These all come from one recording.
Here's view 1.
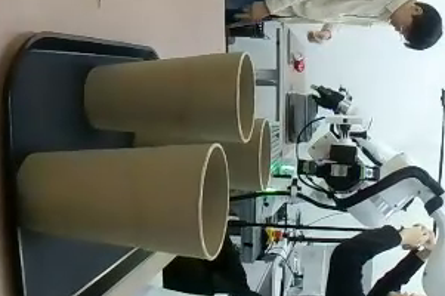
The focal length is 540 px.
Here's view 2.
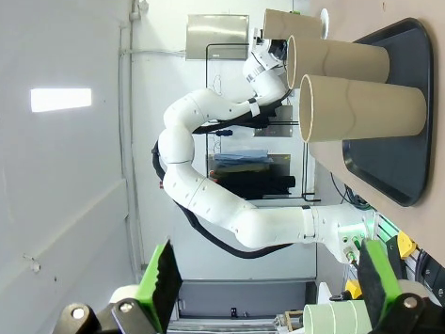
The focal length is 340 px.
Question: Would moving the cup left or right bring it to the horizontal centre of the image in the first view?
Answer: Right

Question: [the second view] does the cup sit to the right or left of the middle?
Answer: Right

